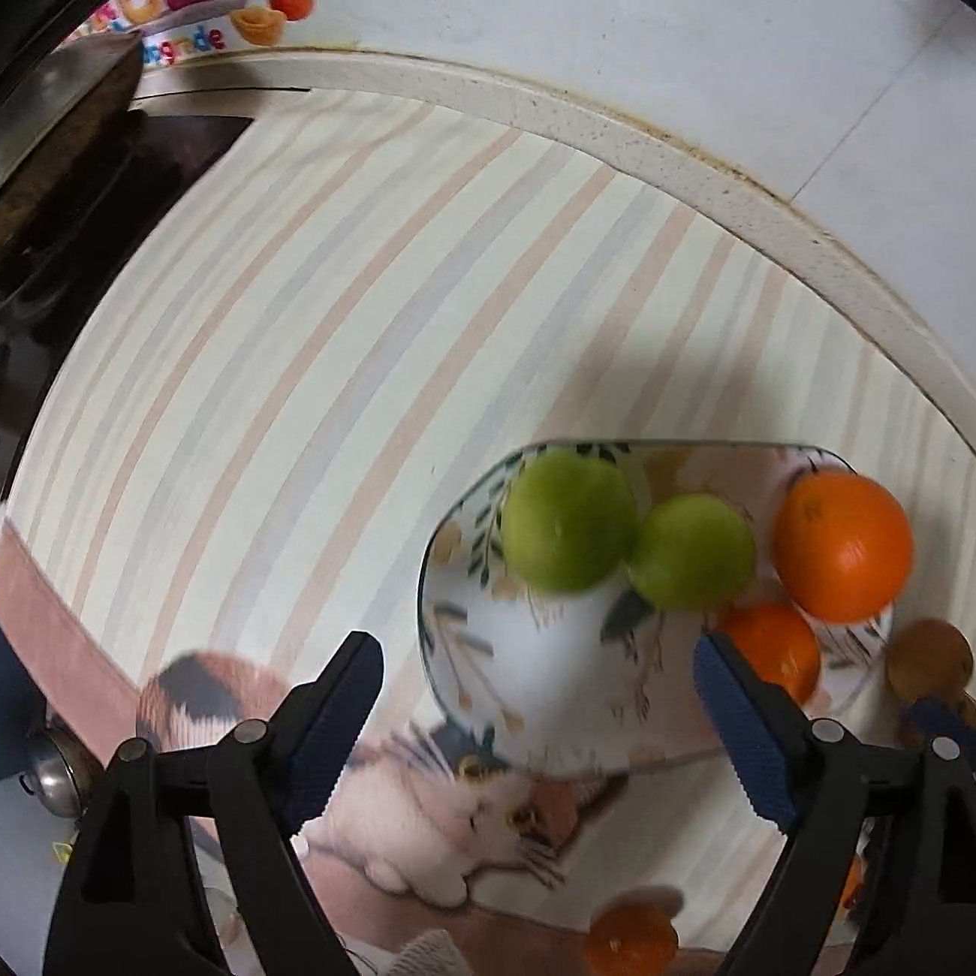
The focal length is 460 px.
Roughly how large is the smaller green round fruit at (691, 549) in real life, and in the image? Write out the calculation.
Real size ≈ 5.1 cm
Endpoints: (691, 494), (691, 610)
Size in the image = 610 - 494 = 116 px
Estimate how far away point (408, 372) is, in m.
0.236
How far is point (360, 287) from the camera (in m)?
0.238
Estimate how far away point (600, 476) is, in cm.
17.8
